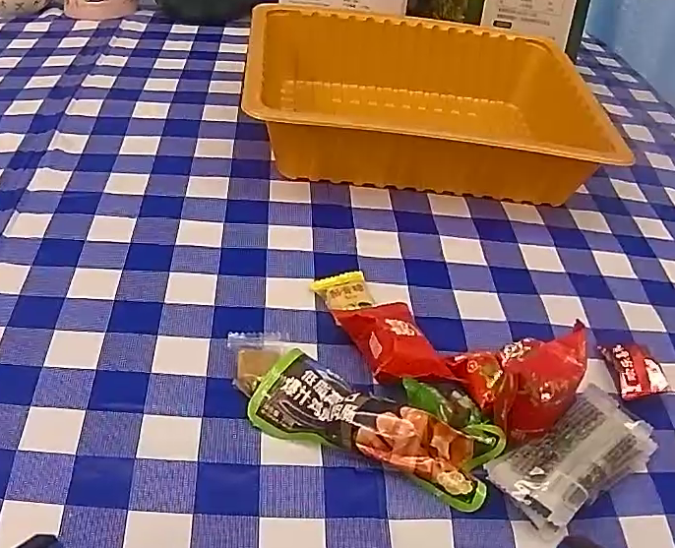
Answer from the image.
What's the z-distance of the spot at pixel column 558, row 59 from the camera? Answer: 60.6 cm
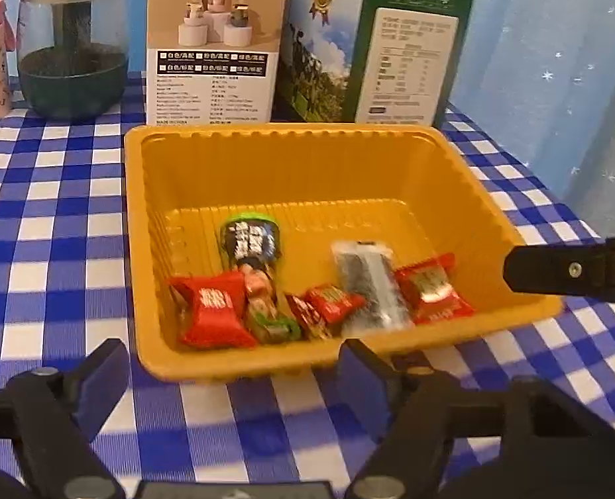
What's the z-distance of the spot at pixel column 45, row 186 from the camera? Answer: 39.0 cm
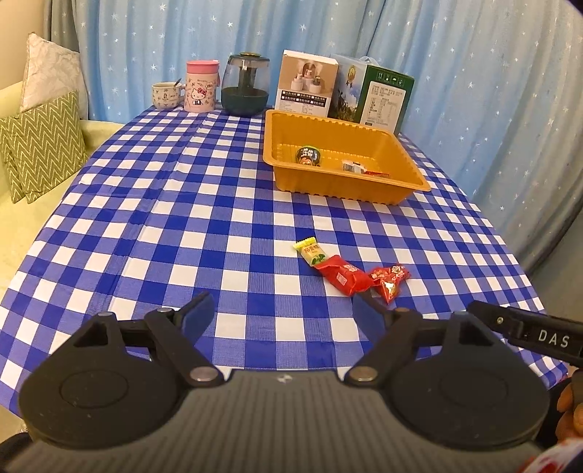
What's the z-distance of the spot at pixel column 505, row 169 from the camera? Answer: 81.8 cm
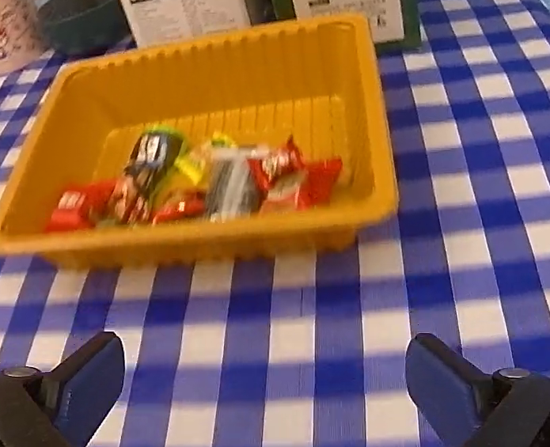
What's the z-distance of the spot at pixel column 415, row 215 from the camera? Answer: 39.5 cm
